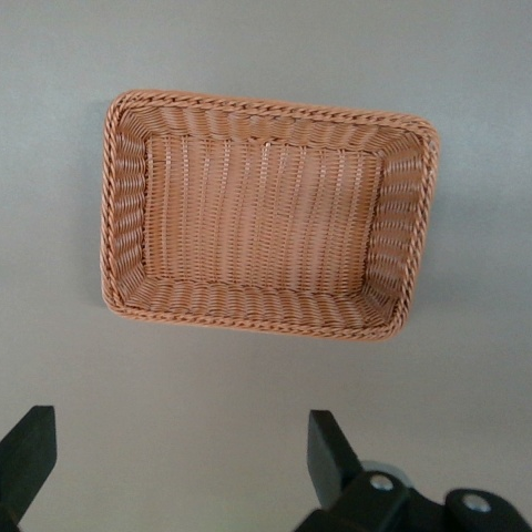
1. How far left/right must the TCP travel to sit in line with the brown wicker basket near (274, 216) in mm?
Right 87 mm
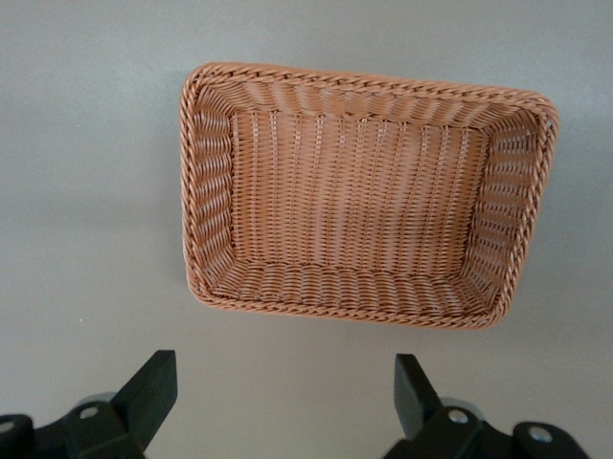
2. How far left/right must the TCP travel to sit in line with the brown wicker basket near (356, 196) in mm?
Right 63 mm
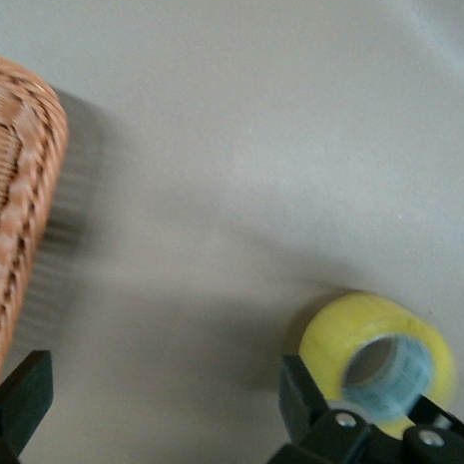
3. How far left/right must the TCP travel to sit in line with the tape in mm?
Right 204 mm
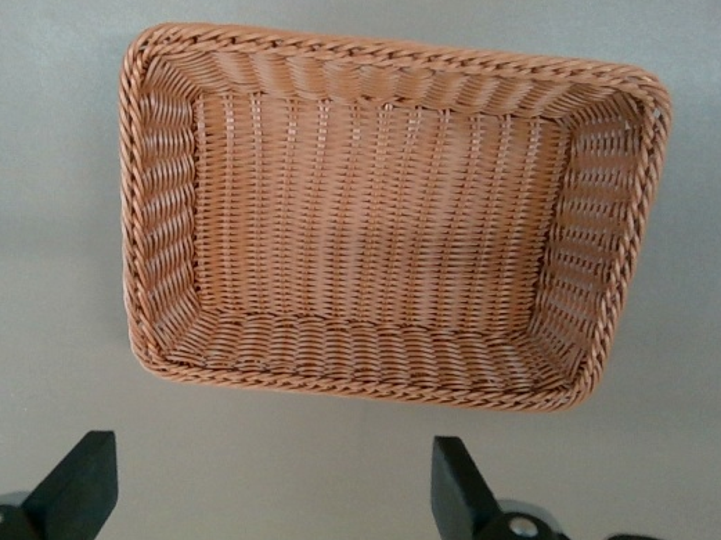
4. How far left/right must the TCP travel to sit in line with the brown wicker basket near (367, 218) in mm?
Right 55 mm
